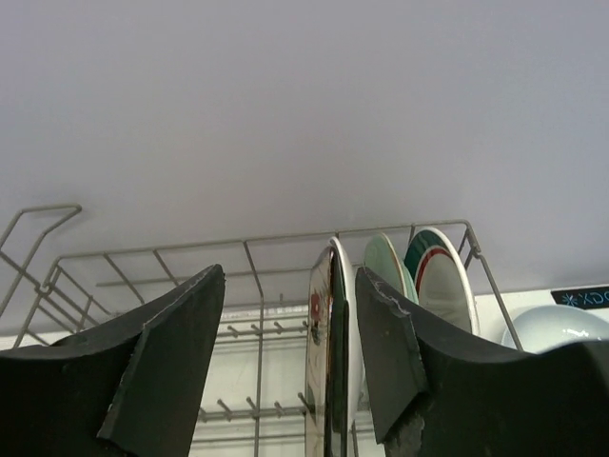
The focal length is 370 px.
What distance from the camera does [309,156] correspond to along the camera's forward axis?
35.8 cm

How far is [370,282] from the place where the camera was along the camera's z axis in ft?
0.413

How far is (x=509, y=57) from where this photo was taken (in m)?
0.294

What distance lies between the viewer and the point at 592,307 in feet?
1.671

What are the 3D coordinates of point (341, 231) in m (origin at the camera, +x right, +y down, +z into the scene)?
(0.042, -0.003, 0.432)

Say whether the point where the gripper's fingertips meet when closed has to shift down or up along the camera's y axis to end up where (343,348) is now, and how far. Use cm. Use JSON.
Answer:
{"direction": "down", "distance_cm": 7.0}

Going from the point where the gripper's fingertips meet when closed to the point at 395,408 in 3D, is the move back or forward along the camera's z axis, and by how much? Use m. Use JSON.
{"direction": "back", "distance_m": 0.059}

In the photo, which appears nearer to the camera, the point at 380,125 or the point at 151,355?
the point at 151,355

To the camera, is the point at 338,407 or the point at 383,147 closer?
the point at 338,407

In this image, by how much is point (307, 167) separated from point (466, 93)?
0.155m

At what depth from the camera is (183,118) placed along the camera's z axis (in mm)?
321

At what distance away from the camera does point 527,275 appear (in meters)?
0.524

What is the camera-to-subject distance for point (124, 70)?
0.944ft

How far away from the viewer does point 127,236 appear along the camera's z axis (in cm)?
42.7

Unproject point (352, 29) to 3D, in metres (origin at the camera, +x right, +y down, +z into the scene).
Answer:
(0.035, -0.152, 0.274)

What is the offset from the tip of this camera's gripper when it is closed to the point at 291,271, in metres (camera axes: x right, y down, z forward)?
(-0.011, 0.033, 0.343)

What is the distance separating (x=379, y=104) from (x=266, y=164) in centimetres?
11.8

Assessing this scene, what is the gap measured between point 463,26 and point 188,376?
0.300 metres

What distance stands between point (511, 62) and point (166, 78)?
0.909 ft

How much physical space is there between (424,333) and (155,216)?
377 mm

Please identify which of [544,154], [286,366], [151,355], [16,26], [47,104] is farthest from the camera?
[286,366]

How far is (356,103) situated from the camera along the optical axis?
318mm

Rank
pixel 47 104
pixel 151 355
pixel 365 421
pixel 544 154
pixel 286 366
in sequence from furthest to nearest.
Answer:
pixel 286 366
pixel 365 421
pixel 544 154
pixel 47 104
pixel 151 355

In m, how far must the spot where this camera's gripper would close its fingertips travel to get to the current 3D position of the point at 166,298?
0.054

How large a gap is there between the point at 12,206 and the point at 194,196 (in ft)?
0.622

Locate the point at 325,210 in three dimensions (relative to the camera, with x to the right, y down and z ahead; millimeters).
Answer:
(23, -26, 414)

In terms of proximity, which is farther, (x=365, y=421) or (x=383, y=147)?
(x=365, y=421)
